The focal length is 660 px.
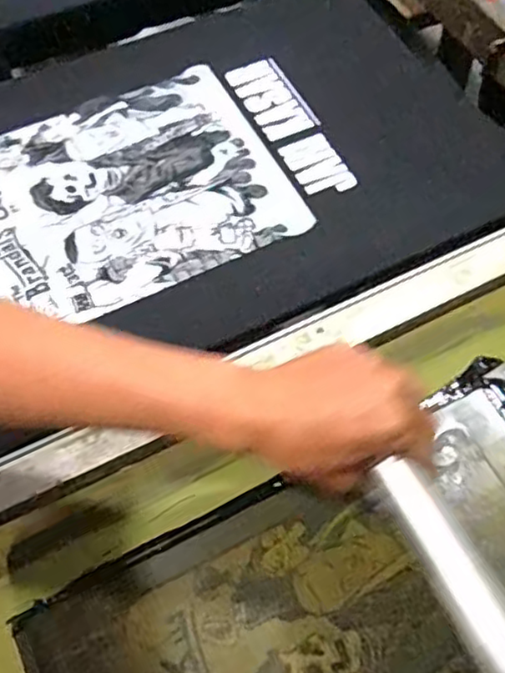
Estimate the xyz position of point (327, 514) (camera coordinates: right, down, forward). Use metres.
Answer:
(0.059, 0.140, 0.520)

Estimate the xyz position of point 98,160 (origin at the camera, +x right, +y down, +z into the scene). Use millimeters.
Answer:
(-163, -185, 679)

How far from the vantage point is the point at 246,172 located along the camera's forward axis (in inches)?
26.80

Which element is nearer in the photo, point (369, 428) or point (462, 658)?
point (369, 428)

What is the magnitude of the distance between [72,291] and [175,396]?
10.98 inches

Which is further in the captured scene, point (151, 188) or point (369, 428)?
point (151, 188)

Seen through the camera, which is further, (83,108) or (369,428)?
(83,108)

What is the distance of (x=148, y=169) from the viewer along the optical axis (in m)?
0.674

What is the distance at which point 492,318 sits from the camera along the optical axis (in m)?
0.616

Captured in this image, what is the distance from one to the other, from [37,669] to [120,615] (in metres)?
0.067

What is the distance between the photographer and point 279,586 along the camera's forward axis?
1.637 ft

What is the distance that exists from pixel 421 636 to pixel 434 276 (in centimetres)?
29.9

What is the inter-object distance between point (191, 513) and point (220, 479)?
3.5 centimetres

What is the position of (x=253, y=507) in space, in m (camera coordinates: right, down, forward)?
(0.000, 0.135, 0.522)

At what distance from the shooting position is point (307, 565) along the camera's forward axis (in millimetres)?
507

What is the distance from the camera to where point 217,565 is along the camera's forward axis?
0.501 meters

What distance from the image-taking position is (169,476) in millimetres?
528

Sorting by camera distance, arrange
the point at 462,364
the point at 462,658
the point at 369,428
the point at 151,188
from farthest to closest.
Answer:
the point at 151,188, the point at 462,364, the point at 462,658, the point at 369,428

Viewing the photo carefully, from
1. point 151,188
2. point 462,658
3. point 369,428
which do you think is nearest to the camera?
point 369,428

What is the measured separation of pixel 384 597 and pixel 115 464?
0.757 ft

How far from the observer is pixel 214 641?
0.477 metres

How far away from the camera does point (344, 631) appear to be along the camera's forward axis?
0.486 metres

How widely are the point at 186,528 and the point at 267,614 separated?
0.087 metres
